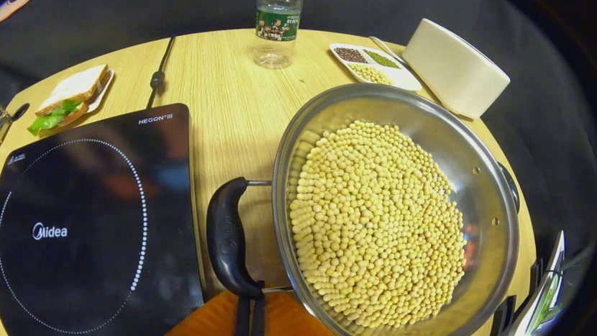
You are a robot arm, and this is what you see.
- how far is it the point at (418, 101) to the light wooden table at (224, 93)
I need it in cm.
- 24.1 cm.
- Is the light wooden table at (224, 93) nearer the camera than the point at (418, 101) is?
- No.
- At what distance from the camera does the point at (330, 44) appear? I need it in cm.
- 40.2 cm.
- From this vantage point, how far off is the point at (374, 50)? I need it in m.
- 0.436 m.
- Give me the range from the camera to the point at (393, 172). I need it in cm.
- 23.1 cm.
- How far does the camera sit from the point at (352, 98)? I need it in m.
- 0.213 m.
